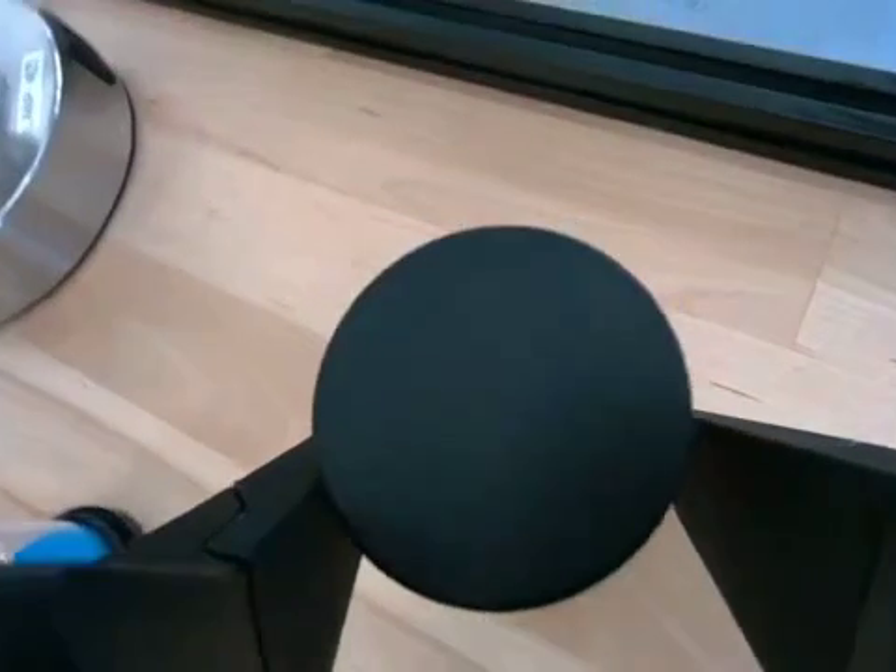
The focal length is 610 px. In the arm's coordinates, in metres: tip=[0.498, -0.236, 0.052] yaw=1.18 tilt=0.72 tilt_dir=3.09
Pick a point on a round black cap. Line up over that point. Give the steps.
Round black cap: at (499, 439)
Going straight down, the gripper lands at: (526, 436)
Error right in the picture ~ 0.004 m
Error up in the picture ~ -0.006 m
Picture right, in the arm's axes = (cos(yaw), sin(yaw)) = (cos(1.18), sin(1.18)) = (0.381, 0.925)
Picture up, in the arm's axes = (-sin(yaw), cos(yaw)) = (-0.925, 0.381)
Move = error right * picture right + error up * picture up = 0.004 * (0.381, 0.925) + (-0.006) * (-0.925, 0.381) = (0.007, 0.001) m
Target = tip + move = (0.498, -0.236) + (0.007, 0.001) = (0.505, -0.235) m
Distance to move = sqrt(0.007**2 + 0.001**2) = 0.007 m
Lined up to begin with (within 0.02 m)? 0.007 < 0.02, so yes
